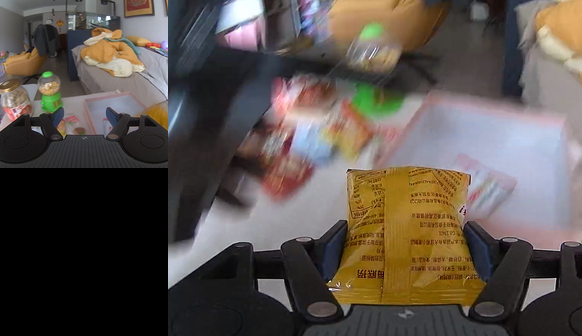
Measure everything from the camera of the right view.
I'd like to know the distance between the yellow snack packet at (407,237) and the pink box at (492,106). Answer: Around 299 millimetres.
Guess how far the yellow snack packet at (407,237) is from the lens. Answer: Around 109 millimetres.
Judging from the image, how far is point (261,217) from point (466,171)? Answer: Around 262 millimetres.
Find the depth of the pink box at (492,106). Answer: Around 347 millimetres.
Find the depth of point (290,122). Answer: Around 465 millimetres.
